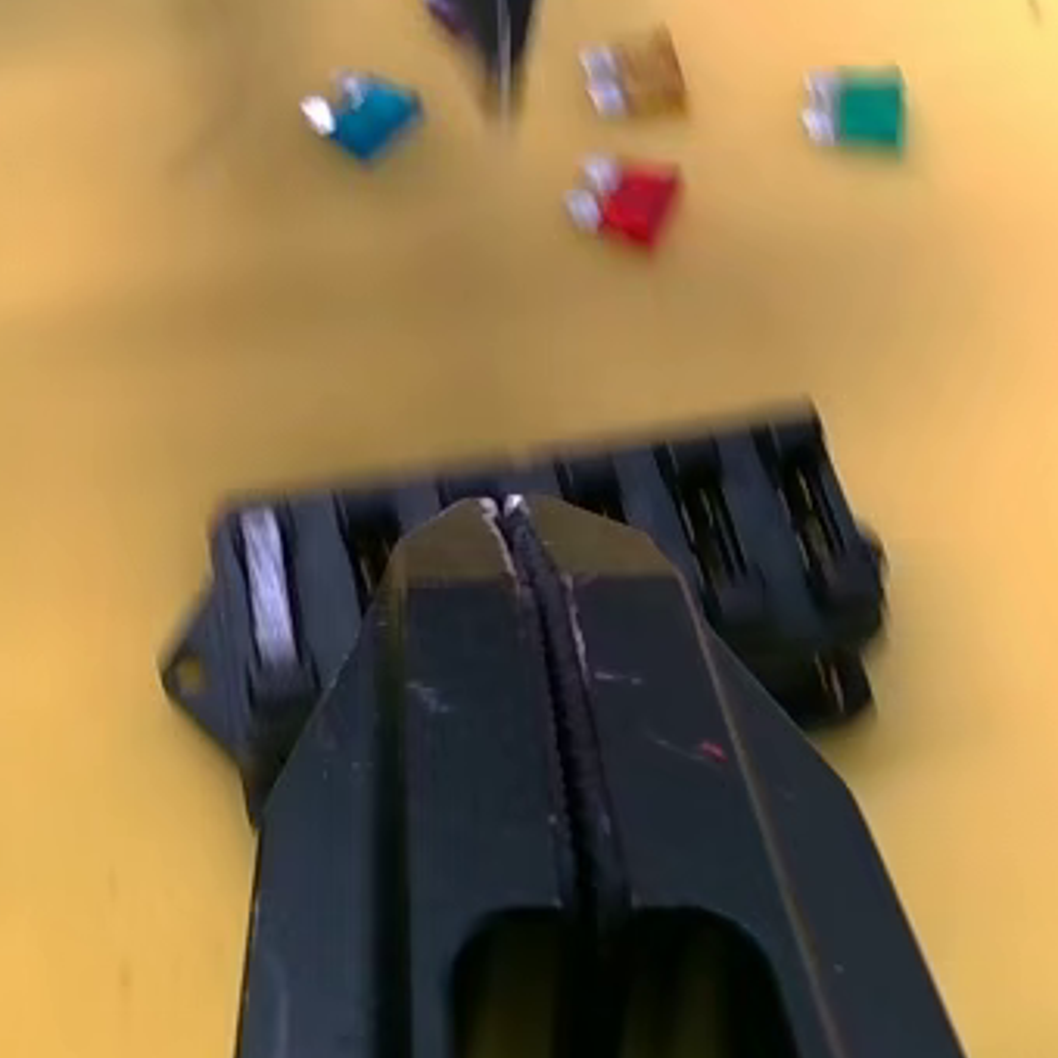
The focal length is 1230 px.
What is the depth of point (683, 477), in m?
0.17
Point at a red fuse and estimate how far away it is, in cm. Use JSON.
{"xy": [623, 203], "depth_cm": 23.0}
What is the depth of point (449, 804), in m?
0.06
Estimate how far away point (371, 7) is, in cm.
26.2
